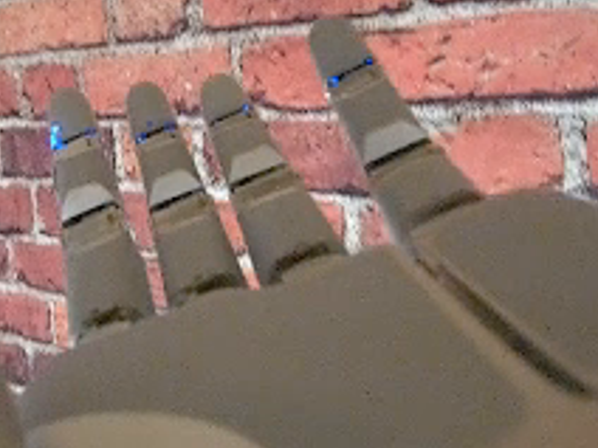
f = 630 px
Input: Camera distance of the spot at 40,254 (millimeters)?
Output: 716 millimeters
Input: How far into the scene is the spot at 497,83, counting from the camera (millimeters)?
Output: 515 millimeters
Input: How far off is the spot at 94,94 from whoever took this picture (millimeters)?
Output: 626 millimeters
Input: Can you tell how far the spot at 320,91 is from the camera (millimeters)?
Output: 554 millimeters
Input: Please tell me the depth of the spot at 514,88 as seen from the camera. (in millimeters)
Output: 513 millimeters
Input: camera to the spot at 421,52 distance pls
(in millimeters)
Output: 523 millimeters
Input: Estimate the camera's range to the spot at 184,69. (in millimeters)
Output: 587 millimeters
Input: How far off is the spot at 184,69 from the spot at 514,88 (millimeters)?
Output: 269 millimeters
